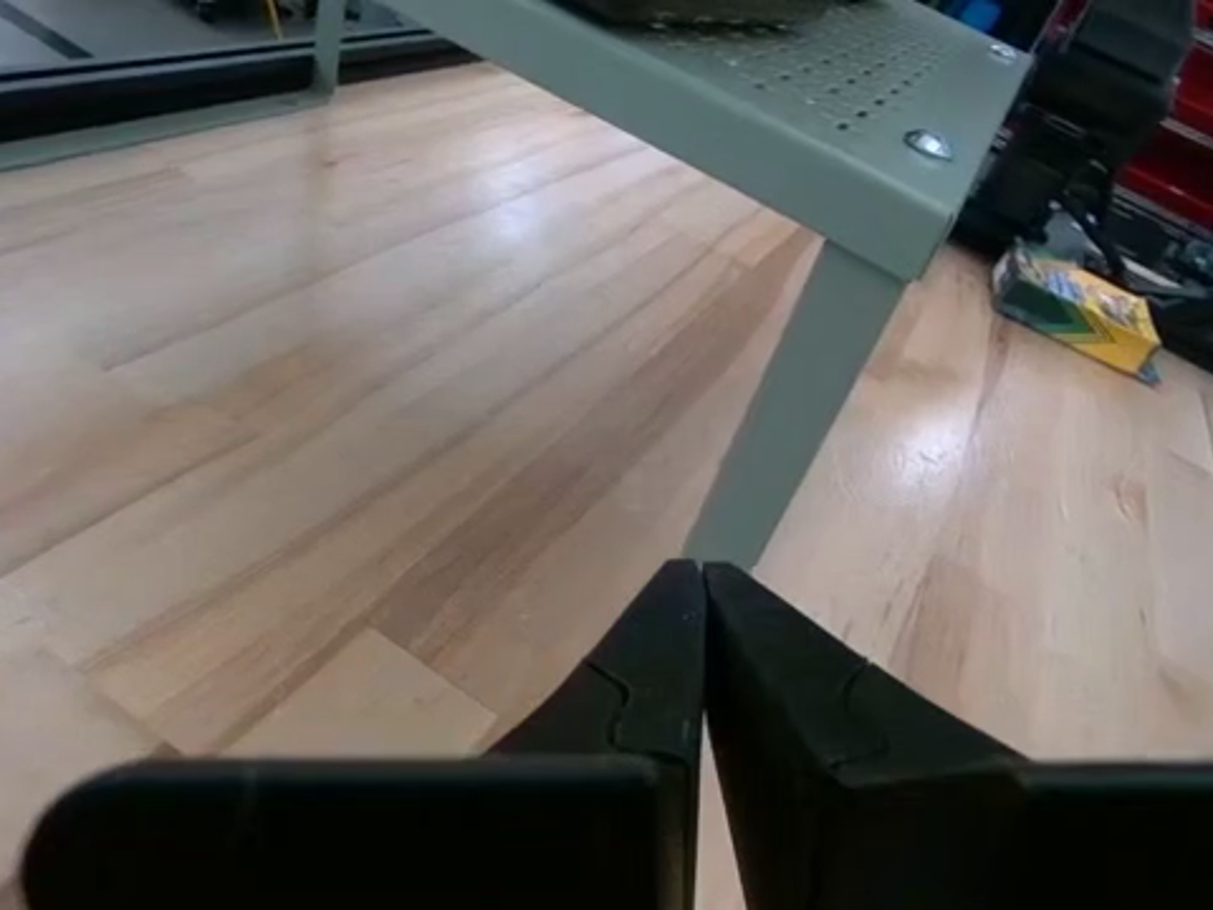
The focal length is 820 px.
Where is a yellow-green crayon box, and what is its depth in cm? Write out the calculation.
Location: (1052, 294)
Opposite edges: (995, 269), (1159, 347)
Size in pixels = √((1159 − 995)² + (347 − 269)²) = 182 px
Real size ≈ 11.0 cm
Depth = focal length × real size / size in pixels = 820 × 11.0 / 182 = 49.6 cm
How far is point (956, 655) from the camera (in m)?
0.275
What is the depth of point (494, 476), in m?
0.269
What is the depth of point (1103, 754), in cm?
26.3
